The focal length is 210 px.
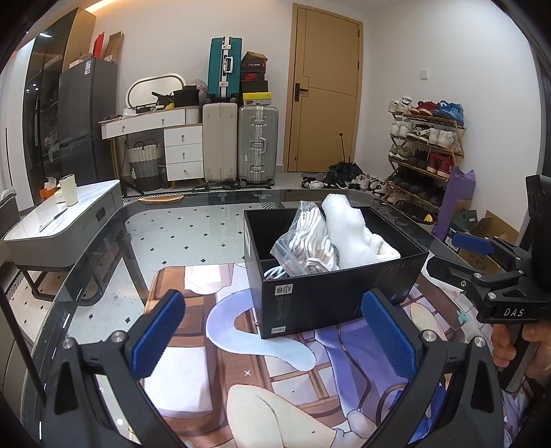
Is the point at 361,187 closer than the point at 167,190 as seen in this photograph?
No

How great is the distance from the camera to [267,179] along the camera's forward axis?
6.251 ft

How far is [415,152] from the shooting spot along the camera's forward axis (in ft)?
4.570

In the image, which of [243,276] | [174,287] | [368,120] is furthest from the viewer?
[368,120]

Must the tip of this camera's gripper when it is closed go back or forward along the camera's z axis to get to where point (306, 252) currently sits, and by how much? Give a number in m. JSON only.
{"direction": "forward", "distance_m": 0.044}

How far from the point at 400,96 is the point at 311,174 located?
4.505 ft

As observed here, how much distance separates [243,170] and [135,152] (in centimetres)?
104.3

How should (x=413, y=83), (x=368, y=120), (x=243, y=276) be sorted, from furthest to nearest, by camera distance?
(x=368, y=120) > (x=413, y=83) > (x=243, y=276)

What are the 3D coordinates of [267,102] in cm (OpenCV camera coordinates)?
(-5.9, -112.1, 164.4)

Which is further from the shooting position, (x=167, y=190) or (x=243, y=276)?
(x=167, y=190)

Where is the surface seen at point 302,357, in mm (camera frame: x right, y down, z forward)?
(24, 111, 157)

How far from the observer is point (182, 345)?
15.6 cm

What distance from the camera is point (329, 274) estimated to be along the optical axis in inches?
5.91

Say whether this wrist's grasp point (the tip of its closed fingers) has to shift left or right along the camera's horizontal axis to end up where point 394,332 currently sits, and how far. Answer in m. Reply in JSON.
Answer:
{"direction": "right", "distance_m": 0.049}

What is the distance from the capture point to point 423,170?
126.3cm

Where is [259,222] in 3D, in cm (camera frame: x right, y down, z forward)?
(-1.7, -0.8, 25.2)

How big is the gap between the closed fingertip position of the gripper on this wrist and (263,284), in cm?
1.2

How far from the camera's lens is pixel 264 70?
152.7cm

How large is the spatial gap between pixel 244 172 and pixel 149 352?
1855 millimetres

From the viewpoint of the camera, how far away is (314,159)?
238.8cm

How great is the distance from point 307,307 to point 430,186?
174.0 centimetres

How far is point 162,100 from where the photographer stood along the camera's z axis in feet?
4.686

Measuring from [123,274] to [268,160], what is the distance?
67.11 inches

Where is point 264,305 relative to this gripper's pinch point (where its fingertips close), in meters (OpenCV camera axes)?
(-0.007, 0.022, 0.020)

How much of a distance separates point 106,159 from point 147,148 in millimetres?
504

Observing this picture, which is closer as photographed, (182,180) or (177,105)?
(177,105)

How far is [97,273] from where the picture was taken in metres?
0.236
